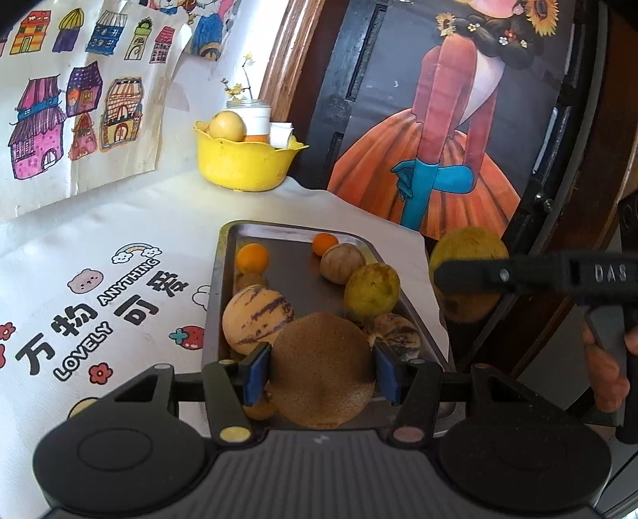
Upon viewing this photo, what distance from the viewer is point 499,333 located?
0.933 metres

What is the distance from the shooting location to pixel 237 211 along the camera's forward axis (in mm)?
430

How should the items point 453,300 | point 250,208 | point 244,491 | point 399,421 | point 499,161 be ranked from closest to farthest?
point 244,491 < point 399,421 < point 453,300 < point 250,208 < point 499,161

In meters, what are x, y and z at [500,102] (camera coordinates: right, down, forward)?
(0.531, -0.513, 0.645)

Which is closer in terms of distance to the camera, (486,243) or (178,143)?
(486,243)

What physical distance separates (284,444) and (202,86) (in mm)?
593

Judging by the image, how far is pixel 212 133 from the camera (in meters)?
0.400

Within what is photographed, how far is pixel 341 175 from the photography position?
83.4 centimetres

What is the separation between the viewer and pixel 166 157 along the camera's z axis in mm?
447

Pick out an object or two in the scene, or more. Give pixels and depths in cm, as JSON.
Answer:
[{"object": "white printed tablecloth", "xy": [119, 303], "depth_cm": 21.1}, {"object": "yellow-green fruit", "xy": [371, 289], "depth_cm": 26.4}, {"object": "tan fruit", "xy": [342, 263], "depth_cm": 31.8}, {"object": "yellow bowl", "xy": [243, 163], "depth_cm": 44.4}, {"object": "round brown russet fruit", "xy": [323, 383], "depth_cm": 11.8}, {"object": "metal tray", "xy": [223, 279], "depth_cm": 26.5}]

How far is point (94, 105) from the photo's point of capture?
9.37 inches

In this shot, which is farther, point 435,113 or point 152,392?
point 435,113

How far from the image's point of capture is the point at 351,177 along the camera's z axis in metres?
0.833

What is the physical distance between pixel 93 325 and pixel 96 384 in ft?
0.191

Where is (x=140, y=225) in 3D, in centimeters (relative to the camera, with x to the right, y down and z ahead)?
(-22.9, -6.4, 32.1)

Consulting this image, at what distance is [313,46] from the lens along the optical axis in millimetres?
496

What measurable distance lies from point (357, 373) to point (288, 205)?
1.399 feet

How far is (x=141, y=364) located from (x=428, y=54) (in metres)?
0.913
